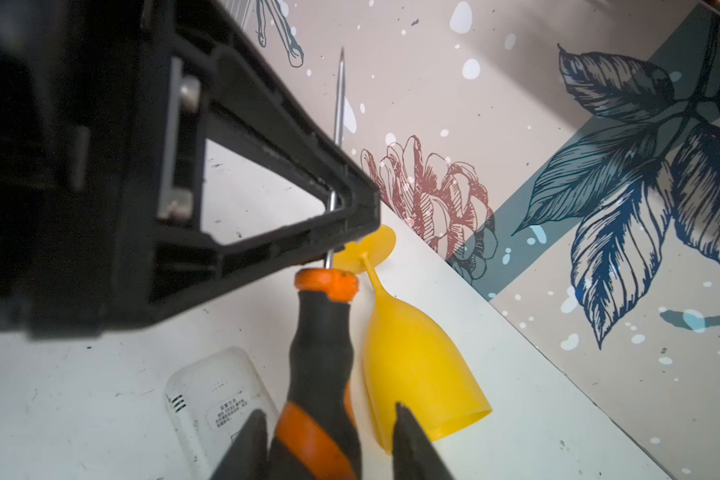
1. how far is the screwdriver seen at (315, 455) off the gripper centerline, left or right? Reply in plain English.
The left-right offset of the screwdriver seen at (315, 455) with respect to the end effector is 0.3 centimetres to the left.
